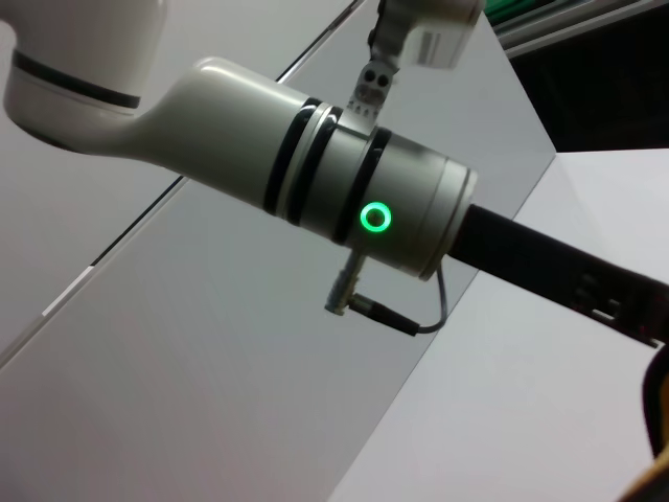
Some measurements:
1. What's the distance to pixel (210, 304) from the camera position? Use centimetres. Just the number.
66.3
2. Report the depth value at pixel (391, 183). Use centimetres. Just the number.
28.1
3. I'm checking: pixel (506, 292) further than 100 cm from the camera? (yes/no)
No
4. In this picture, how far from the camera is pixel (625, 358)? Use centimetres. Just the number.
62.1
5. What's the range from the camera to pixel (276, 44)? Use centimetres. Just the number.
69.1
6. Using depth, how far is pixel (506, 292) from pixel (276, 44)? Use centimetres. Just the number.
41.1
